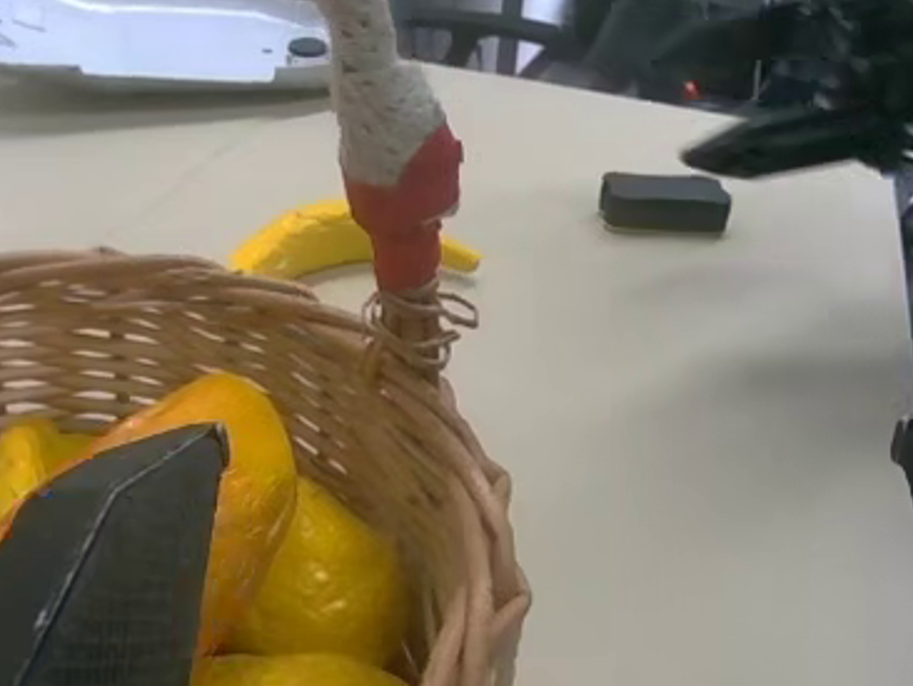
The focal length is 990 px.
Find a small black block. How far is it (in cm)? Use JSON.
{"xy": [664, 200], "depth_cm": 51.9}
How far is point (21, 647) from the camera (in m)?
0.060
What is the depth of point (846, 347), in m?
0.452
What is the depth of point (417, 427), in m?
0.223
